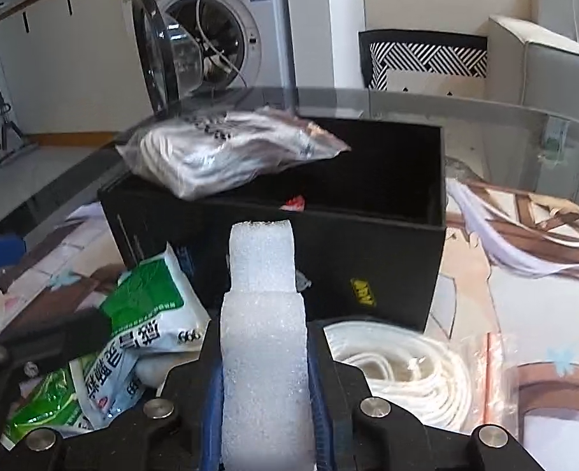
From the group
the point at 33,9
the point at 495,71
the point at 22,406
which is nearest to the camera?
the point at 22,406

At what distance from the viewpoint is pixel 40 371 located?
106 mm

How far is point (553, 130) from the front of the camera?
1.516ft

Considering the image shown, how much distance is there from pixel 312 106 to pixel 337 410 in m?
0.518

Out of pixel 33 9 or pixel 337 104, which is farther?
pixel 33 9

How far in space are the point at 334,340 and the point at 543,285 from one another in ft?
0.483

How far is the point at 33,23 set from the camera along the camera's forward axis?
1.430m

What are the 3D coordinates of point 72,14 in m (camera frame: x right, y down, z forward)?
(-0.946, -0.992, 1.340)

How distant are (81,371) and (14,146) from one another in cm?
237.8

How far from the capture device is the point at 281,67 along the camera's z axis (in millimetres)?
1136

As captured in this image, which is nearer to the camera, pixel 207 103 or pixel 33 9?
pixel 207 103

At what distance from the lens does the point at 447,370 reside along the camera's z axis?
0.503ft

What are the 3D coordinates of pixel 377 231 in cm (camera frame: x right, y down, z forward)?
(3.5, -0.2, 15.2)

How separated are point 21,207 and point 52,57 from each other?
5.495 feet

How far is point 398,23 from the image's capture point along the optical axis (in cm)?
140.3

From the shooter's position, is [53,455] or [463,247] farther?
[463,247]

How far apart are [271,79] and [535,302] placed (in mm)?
1111

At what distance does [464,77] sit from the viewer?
4.619 feet

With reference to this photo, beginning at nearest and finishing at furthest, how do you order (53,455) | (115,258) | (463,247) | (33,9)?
1. (53,455)
2. (463,247)
3. (115,258)
4. (33,9)

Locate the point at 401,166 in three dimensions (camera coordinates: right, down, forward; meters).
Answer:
(0.075, -0.046, 0.250)

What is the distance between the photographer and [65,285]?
24.5 centimetres

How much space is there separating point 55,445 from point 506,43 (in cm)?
119.7

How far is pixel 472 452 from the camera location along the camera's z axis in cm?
6.5
